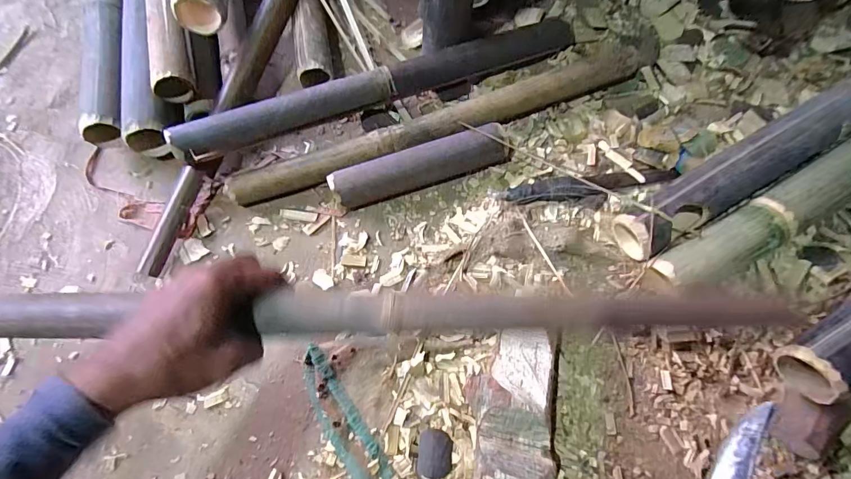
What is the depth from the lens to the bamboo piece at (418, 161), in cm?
59.8
